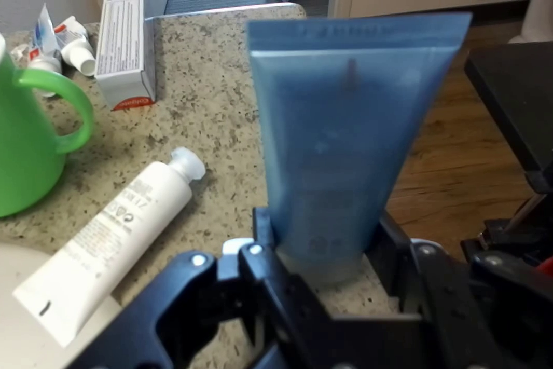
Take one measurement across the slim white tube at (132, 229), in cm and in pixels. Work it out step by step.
Physical size ≈ 11.3 cm
Edge pixels: (37, 321), (202, 163)
Size in the image = √((202 - 37)² + (321 - 163)²) = 228 px
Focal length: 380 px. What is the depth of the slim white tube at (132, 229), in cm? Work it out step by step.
Depth = focal length × physical size / size in the image = 380 × 11.3 / 228 = 18.8 cm
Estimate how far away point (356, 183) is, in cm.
12.6
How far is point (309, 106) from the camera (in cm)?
10.4
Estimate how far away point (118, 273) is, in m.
0.187
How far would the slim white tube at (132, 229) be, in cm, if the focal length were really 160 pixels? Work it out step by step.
Depth = focal length × physical size / size in the image = 160 × 11.3 / 228 = 7.9 cm
